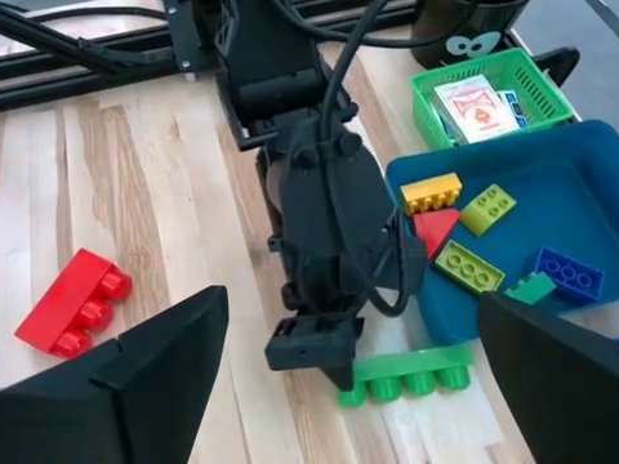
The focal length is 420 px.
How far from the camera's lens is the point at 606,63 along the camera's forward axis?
177.1 cm

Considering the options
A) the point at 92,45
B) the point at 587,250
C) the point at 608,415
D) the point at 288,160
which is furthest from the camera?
the point at 92,45

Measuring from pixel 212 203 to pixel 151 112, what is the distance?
159 millimetres

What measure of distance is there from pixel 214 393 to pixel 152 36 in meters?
0.46

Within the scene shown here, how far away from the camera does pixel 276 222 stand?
315mm

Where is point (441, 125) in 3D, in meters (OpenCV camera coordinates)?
(0.154, -0.124, 0.486)

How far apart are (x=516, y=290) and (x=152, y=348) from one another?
389 mm

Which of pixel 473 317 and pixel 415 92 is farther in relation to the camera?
pixel 415 92

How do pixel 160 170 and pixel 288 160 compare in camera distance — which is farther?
pixel 160 170

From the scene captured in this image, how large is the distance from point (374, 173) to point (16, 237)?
41.8 cm

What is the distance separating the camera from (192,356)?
0.08m

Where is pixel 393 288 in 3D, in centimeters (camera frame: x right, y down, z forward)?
(6.1, 4.1, 30.3)

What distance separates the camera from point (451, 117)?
47.4 cm

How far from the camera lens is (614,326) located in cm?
40.9

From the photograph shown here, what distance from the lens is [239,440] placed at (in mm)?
366

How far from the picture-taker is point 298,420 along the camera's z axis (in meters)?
0.37

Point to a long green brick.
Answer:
[410, 378]

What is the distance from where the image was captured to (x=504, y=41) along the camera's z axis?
539 millimetres
